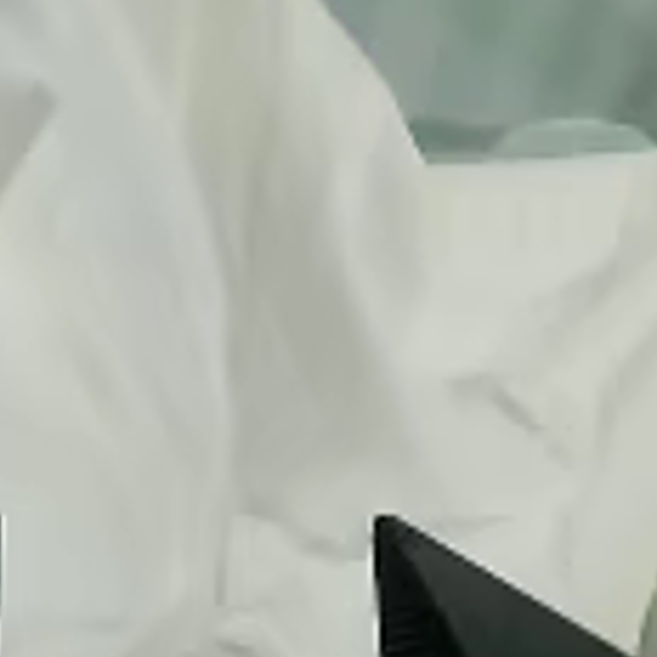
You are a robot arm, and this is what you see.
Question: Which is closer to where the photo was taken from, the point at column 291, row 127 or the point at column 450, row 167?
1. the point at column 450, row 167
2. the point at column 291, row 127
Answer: 2. the point at column 291, row 127

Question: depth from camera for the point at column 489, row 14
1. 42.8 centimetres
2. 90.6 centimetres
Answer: 1. 42.8 centimetres

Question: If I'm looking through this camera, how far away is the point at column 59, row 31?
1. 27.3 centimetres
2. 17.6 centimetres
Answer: 1. 27.3 centimetres

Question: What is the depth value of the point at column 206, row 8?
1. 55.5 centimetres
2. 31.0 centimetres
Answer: 2. 31.0 centimetres

